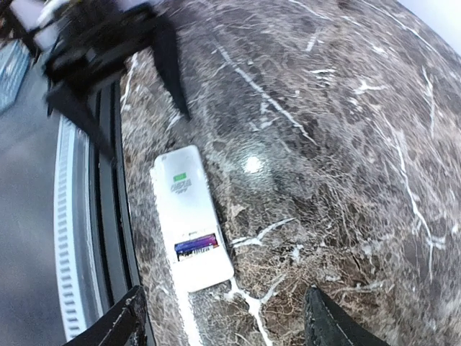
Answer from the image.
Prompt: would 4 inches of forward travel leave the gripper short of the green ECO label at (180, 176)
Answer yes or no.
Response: yes

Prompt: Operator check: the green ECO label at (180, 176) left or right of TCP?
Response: I'd say left.

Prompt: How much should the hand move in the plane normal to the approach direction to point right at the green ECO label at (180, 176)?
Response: Go 1.9 inches to the left and 1.3 inches down.

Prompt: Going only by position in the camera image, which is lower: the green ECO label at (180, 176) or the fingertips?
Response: The fingertips are lower in the camera image.

